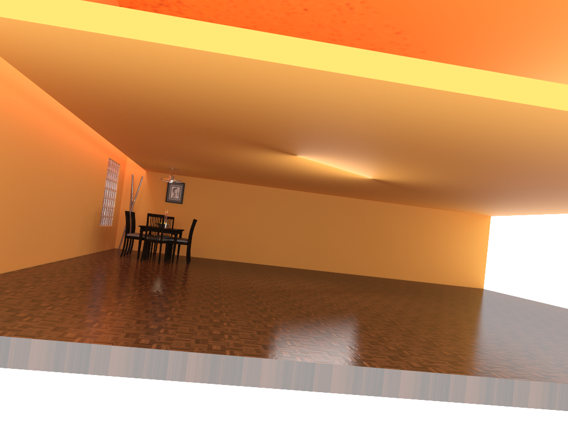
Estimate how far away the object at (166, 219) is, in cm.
872.2
